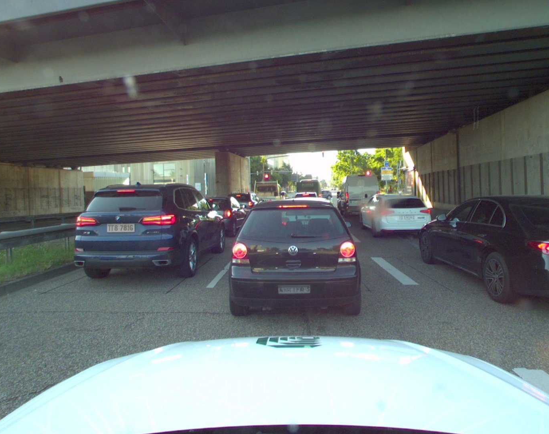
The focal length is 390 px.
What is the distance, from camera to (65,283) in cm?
697

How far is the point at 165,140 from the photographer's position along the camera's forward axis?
2485 centimetres

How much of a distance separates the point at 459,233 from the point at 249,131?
56.9ft

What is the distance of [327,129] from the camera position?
22505 millimetres

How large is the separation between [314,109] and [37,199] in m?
31.7

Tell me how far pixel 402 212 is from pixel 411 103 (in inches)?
248

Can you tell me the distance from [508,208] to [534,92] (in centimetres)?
1189

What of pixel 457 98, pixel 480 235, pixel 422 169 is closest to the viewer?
pixel 480 235

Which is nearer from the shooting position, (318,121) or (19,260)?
(19,260)

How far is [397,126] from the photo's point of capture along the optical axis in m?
22.2

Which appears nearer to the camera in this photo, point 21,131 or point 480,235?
point 480,235

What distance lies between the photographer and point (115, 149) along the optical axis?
96.2 feet

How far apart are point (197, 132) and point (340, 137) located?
11462 millimetres

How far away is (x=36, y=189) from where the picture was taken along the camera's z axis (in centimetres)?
3704

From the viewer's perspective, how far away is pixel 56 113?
15820mm

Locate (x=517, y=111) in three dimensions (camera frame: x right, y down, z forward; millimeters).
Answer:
(9367, -4007, 14449)

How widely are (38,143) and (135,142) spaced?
18.7 feet

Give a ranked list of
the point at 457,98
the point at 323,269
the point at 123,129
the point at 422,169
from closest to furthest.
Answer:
the point at 323,269 → the point at 457,98 → the point at 123,129 → the point at 422,169

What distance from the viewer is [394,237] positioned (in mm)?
12705

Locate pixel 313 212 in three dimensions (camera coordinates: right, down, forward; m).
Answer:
(0.47, -0.06, 4.64)

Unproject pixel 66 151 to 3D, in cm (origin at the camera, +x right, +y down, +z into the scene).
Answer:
(-1525, -483, 2851)

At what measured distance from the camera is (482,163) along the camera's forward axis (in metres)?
18.0

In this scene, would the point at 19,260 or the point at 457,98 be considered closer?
the point at 19,260
